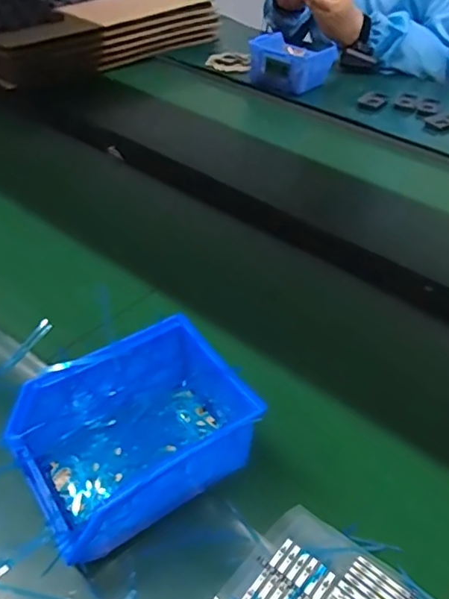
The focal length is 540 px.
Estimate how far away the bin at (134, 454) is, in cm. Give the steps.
Edges: (35, 498), (233, 370)
Actual size ≈ 15.8 cm
Size in pixels = √((233 - 35)² + (498 - 370)²) = 236 px
Distance = focal length × actual size / size in pixels = 540 × 15.8 / 236 = 36.2 cm
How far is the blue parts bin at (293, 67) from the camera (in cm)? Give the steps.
Edges: (248, 41), (336, 61)
Actual size ≈ 16.2 cm
Size in pixels = √((336 - 248)² + (61 - 41)²) = 90 px
Distance = focal length × actual size / size in pixels = 540 × 16.2 / 90 = 97.2 cm
